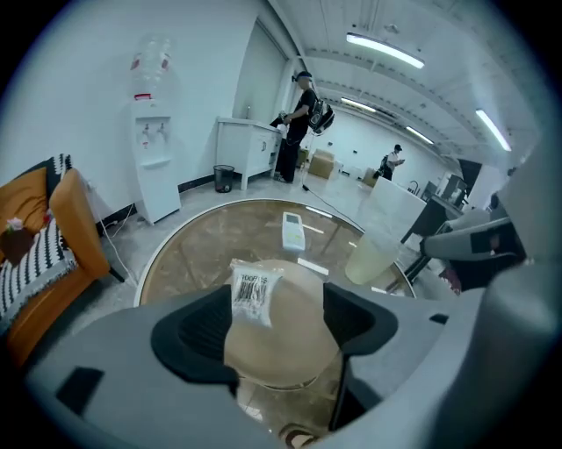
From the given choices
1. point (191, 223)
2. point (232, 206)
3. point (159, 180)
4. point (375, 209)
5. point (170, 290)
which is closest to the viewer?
point (170, 290)

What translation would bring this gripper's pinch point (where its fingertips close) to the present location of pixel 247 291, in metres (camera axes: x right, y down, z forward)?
(-0.053, 0.043, 0.057)

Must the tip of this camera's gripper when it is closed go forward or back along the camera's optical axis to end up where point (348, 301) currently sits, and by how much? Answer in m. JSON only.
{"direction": "back", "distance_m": 0.052}

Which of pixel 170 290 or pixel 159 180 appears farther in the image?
pixel 159 180

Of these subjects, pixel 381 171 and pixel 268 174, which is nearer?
pixel 268 174

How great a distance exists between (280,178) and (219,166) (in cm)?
109.6

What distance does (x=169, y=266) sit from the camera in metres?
0.190

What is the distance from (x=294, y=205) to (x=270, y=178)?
1.865 m

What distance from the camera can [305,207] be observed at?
19.58 inches

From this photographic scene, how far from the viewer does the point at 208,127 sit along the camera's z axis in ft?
3.869

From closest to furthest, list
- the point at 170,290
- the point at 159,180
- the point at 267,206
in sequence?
the point at 170,290 → the point at 267,206 → the point at 159,180

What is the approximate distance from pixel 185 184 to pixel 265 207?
1343 mm

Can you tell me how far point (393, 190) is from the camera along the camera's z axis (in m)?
2.188

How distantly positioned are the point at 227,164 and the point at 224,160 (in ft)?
0.244

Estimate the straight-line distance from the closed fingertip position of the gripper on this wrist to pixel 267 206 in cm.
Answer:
34.9

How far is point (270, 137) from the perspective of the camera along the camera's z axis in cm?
164.1

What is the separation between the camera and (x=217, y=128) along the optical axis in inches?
50.96

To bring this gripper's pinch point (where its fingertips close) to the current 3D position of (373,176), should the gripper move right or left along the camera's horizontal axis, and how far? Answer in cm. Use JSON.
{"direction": "right", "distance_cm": 308.4}

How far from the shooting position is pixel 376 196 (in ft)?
9.309

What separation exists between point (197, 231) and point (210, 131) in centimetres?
153.3

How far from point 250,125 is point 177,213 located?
3.656 ft

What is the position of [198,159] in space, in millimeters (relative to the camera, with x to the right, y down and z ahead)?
(-905, -707, 1273)

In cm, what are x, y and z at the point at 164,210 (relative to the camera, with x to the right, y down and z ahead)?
(-90.0, -9.3, 84.6)

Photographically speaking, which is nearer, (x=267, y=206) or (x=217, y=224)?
(x=217, y=224)

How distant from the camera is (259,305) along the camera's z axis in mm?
156

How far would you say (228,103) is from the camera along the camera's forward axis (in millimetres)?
1234

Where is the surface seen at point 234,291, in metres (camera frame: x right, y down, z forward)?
(-0.061, 0.095, 0.163)
